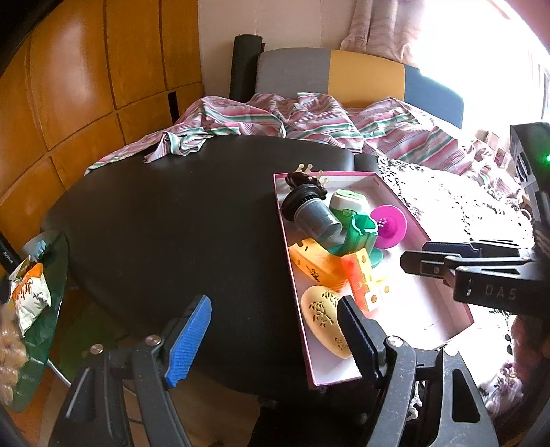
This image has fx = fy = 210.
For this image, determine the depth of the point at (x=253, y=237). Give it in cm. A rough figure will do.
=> 28
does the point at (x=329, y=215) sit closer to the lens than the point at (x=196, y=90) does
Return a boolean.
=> True
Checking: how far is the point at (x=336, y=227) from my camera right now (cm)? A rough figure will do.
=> 23
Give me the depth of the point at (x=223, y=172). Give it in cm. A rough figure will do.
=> 41
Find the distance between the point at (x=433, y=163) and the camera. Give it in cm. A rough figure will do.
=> 53
